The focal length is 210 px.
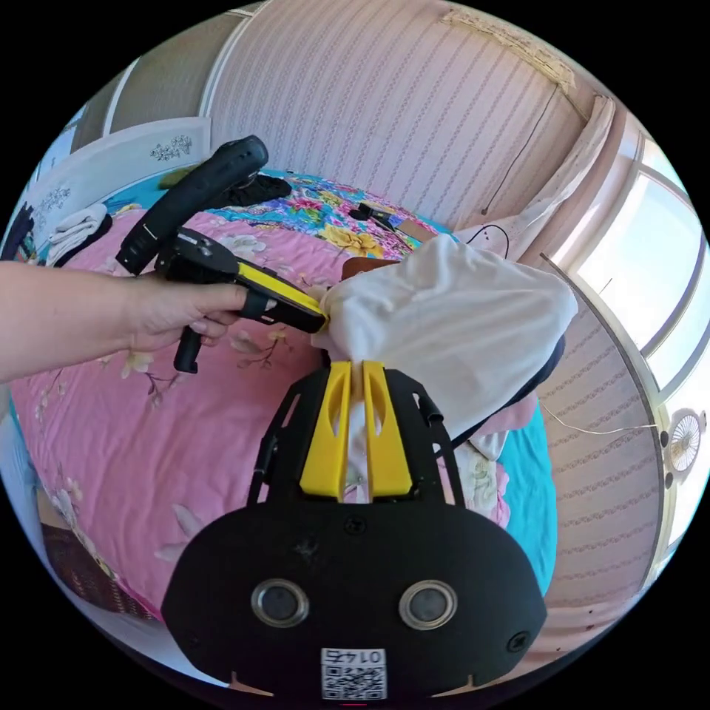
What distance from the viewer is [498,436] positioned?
34.4 cm

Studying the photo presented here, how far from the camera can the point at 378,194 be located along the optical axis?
1.318 metres

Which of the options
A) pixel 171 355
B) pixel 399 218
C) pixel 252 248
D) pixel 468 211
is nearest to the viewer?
pixel 171 355

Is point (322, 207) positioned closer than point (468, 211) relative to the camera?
Yes

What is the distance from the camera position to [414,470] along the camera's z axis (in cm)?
6.3

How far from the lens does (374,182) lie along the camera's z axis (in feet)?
4.107

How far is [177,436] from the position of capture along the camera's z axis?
200 millimetres

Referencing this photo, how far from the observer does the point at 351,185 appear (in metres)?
1.298

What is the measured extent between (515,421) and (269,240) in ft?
2.343

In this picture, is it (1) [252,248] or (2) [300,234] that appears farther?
(2) [300,234]

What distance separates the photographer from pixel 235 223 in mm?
532

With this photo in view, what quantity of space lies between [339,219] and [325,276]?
1.580ft

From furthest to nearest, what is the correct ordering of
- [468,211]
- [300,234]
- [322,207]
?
[468,211] > [322,207] > [300,234]

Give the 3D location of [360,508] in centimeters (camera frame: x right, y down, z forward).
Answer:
(0.1, 3.9, 4.8)

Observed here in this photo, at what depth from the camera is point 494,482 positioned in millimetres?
314

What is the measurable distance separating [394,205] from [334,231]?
0.946 meters

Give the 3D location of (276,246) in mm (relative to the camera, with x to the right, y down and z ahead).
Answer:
(-214, -311, 486)

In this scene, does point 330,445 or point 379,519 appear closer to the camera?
point 379,519

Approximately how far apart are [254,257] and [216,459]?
0.442 meters

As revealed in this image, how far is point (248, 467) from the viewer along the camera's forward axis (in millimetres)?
220

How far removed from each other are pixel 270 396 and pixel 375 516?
0.270 meters

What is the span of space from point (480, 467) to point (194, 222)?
3.337 feet

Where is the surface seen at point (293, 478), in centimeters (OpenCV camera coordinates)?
(-2.0, 3.7, 6.0)
